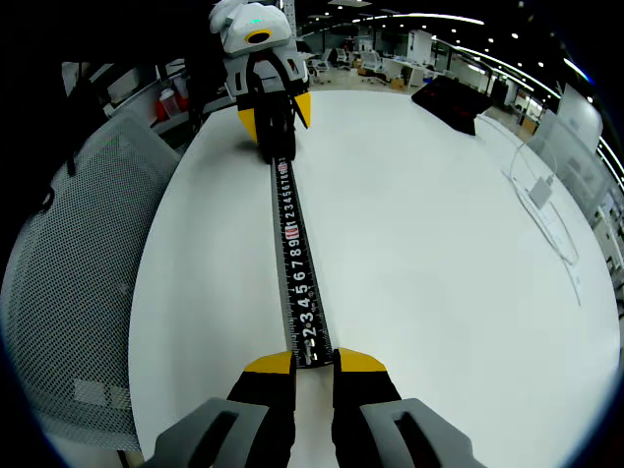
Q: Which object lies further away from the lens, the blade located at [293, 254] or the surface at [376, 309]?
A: the blade located at [293, 254]
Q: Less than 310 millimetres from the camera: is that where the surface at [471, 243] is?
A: yes
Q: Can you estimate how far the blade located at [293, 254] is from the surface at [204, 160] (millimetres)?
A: 234 millimetres
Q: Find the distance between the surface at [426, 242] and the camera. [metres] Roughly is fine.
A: 0.17 metres
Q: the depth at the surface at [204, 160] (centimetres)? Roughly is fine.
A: 28 centimetres
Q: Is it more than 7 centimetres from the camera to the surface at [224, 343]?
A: yes
